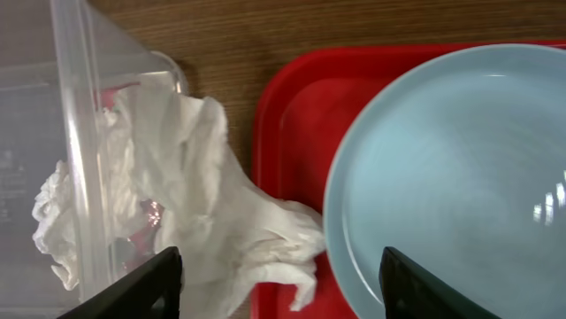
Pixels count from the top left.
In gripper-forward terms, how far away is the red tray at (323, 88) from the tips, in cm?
11.4
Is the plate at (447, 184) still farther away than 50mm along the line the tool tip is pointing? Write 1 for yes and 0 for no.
1
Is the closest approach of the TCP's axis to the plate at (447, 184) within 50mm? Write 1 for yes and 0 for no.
0
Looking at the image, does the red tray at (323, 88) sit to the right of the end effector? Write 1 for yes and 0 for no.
1
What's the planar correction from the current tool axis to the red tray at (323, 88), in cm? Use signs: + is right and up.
(2.6, 3.3)
